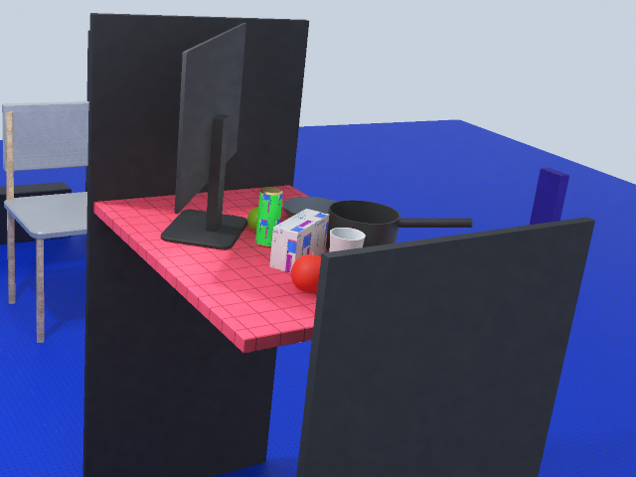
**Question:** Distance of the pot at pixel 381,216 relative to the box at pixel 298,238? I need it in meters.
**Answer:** 0.32 meters

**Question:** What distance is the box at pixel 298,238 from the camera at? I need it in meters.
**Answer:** 1.93 meters

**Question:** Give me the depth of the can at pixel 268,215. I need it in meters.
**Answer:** 2.05 meters

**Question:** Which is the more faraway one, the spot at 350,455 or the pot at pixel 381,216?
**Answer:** The pot at pixel 381,216

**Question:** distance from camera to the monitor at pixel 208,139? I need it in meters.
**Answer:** 2.01 meters

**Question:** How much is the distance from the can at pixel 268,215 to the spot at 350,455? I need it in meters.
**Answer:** 0.69 meters

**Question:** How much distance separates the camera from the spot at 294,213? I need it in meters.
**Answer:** 2.21 meters

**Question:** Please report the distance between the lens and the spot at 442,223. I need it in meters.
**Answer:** 2.05 meters

